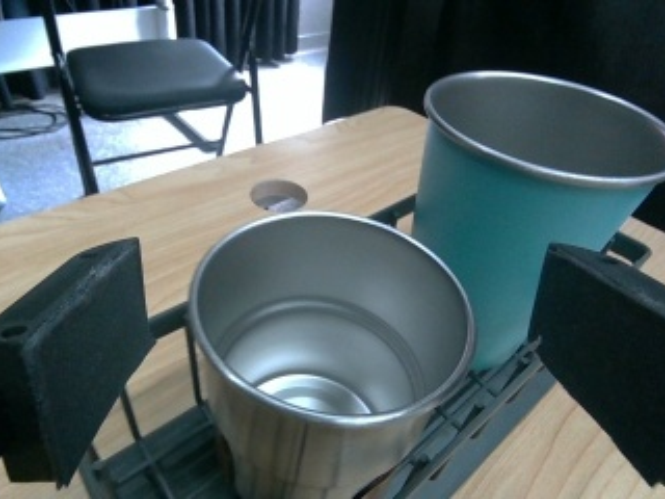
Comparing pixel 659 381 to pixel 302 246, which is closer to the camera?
pixel 659 381

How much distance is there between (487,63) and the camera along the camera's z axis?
4.517ft

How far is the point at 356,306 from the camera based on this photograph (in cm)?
16.7

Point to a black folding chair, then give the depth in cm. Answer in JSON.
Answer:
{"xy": [146, 71], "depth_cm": 100.9}

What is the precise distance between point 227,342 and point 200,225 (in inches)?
8.28

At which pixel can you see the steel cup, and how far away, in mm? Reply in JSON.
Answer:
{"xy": [329, 344], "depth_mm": 173}

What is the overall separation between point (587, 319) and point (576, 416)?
212 mm

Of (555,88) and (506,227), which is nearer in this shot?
(506,227)

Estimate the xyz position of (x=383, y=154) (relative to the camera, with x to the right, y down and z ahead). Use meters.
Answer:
(0.051, -0.097, 0.469)

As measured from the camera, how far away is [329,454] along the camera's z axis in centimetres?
10.6

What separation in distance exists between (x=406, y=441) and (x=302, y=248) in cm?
7.2

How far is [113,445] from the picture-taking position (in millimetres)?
211

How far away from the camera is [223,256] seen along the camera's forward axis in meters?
0.133

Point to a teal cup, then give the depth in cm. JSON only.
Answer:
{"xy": [522, 196], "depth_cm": 14.5}

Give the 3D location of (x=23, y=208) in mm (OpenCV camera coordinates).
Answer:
(-924, -122, 1274)

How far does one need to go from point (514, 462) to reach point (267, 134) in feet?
5.555

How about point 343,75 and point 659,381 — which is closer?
point 659,381

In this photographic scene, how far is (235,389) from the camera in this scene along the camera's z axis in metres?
0.100

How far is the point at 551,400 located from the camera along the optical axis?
0.869ft

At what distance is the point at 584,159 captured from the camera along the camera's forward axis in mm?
191
